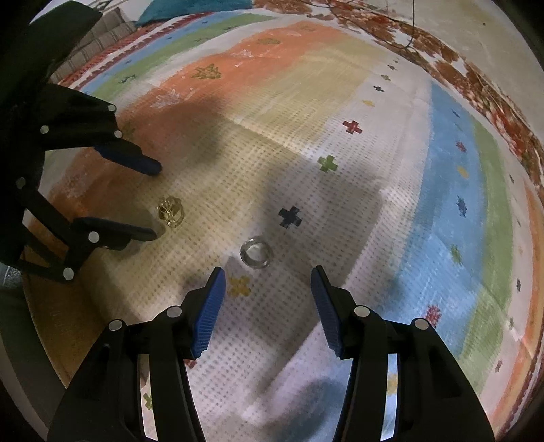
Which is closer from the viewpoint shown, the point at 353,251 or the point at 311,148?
the point at 353,251

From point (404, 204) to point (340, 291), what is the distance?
0.333ft

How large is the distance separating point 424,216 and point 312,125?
0.126m

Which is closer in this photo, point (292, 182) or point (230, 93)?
point (292, 182)

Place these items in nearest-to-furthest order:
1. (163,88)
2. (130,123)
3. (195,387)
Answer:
(195,387)
(130,123)
(163,88)

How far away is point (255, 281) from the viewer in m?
0.122

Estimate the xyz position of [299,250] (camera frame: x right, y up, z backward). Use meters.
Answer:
(0.018, -0.018, -0.130)

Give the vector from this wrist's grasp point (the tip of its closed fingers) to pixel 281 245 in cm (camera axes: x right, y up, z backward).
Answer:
(0.5, 2.2, -0.2)

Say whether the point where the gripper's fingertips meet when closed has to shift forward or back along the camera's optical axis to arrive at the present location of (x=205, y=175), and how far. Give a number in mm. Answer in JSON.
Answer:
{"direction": "forward", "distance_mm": 22}

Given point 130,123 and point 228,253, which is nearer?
point 228,253

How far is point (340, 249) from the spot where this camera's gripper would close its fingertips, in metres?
0.047

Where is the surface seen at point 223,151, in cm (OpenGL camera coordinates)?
(-3.9, 5.7, -15.9)

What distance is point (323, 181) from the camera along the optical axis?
14.9 cm

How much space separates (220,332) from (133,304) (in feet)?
0.211

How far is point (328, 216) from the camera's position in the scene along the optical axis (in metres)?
0.139

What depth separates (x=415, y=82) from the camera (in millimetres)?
237

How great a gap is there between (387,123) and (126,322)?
0.292 metres

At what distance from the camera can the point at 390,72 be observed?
236 mm

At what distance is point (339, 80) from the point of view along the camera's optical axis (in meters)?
0.207

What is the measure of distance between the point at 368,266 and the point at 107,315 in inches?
7.39

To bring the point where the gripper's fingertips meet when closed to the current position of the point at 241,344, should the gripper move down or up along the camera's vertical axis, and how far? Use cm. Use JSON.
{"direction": "down", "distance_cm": 3.5}

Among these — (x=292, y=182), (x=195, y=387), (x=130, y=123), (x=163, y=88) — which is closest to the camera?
(x=195, y=387)

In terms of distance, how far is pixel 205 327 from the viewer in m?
0.079

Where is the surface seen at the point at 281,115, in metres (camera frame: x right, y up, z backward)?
(0.009, 0.100, -0.177)

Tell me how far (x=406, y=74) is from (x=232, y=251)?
40.5 centimetres

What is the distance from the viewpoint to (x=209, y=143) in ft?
0.534

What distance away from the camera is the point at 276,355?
10.4cm
